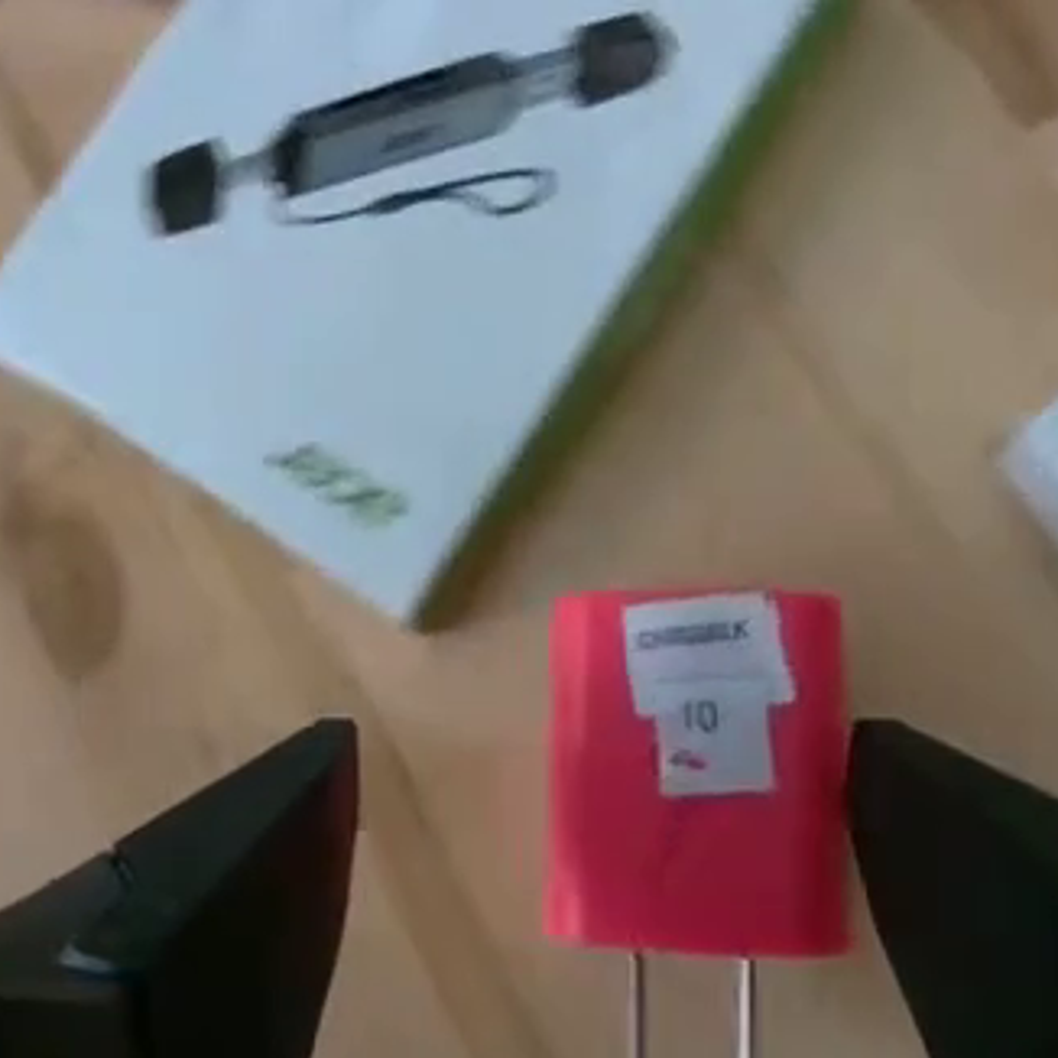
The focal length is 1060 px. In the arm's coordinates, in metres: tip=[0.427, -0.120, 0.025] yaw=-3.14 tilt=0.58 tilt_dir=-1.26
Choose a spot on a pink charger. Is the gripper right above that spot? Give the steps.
Pink charger: at (702, 774)
Spot straight below the gripper: (627, 776)
Offset right in the picture ≈ 0.008 m
Offset up in the picture ≈ 0.000 m
Picture right, in the arm's axes = (cos(yaw), sin(yaw)) = (cos(-3.14), sin(-3.14)) = (-1.000, -0.002)
Picture up, in the arm's axes = (-sin(yaw), cos(yaw)) = (0.002, -1.000)
Move = offset right * picture right + offset up * picture up = 0.008 * (-1.000, -0.002) + 0.000 * (0.002, -1.000) = (-0.008, 0.000) m
New position = tip + move = (0.427, -0.120) + (-0.008, 0.000) = (0.419, -0.120) m
Length of the move = sqrt((-0.008)^2 + 0.000^2) = 0.008 m
Lined up (within 0.02 m)? 0.008 < 0.02, so yes
